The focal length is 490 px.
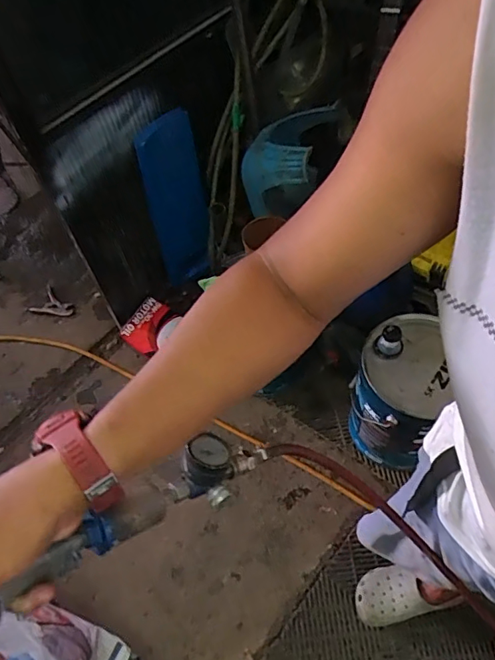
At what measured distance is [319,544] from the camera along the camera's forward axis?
52.35 inches

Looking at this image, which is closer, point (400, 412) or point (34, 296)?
point (400, 412)

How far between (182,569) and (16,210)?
169.1 centimetres

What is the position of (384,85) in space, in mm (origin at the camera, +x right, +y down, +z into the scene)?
(77, -137, 272)

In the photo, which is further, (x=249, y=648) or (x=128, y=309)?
(x=128, y=309)

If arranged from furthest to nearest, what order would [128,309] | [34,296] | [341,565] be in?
[34,296]
[128,309]
[341,565]

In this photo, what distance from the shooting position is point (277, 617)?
1225 millimetres

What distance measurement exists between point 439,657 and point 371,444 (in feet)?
1.660

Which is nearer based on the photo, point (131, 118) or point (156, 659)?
point (156, 659)

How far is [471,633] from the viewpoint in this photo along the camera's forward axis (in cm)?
115.4

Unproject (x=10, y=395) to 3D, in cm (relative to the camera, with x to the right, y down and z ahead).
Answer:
(-79.3, 22.0, 162.7)

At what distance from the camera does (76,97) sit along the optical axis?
1.154 metres

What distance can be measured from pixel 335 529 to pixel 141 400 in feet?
3.837

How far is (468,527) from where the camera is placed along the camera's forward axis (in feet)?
1.724

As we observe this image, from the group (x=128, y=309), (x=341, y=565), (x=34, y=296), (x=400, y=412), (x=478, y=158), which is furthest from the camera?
(x=34, y=296)

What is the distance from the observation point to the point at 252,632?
3.962 feet

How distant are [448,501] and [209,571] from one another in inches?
36.61

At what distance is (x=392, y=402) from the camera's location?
3.729 ft

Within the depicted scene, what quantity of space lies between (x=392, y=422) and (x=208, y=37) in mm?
1118

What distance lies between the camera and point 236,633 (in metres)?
1.206

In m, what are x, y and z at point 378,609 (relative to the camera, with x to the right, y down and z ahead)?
(0.315, 0.674, 1.170)

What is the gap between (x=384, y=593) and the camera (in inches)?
46.56

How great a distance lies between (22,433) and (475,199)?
1606 millimetres
